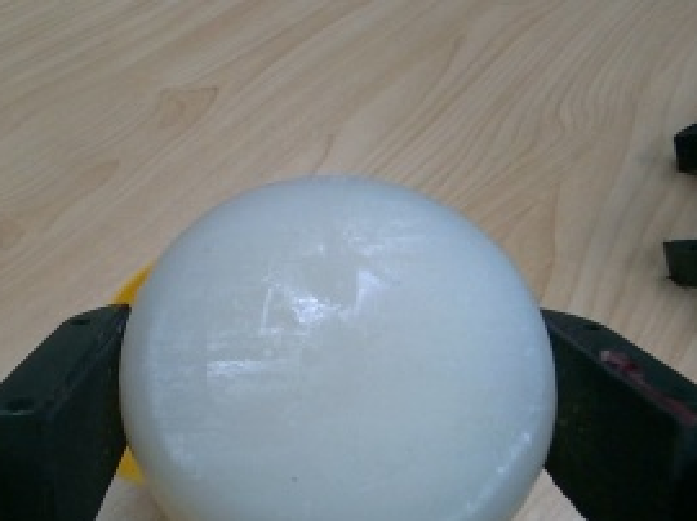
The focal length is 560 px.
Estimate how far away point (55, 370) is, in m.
0.074
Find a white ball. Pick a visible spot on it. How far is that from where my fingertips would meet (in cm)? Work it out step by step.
Where the fingertips would meet: pixel (319, 347), depth ≈ 11.4 cm
White ball: pixel (336, 383), depth ≈ 7.7 cm
Ahead = object depth - fingertip depth = 7.7 - 11.4 = -3.7 cm
Right of the fingertips ≈ -0.1 cm
Down from the fingertips ≈ 0.3 cm
Straight-line distance = √(ahead² + right² + down²) = √((-3.7)² + (-0.1)² + 0.3²) = 3.7 cm
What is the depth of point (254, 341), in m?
0.079
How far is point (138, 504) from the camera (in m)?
0.190
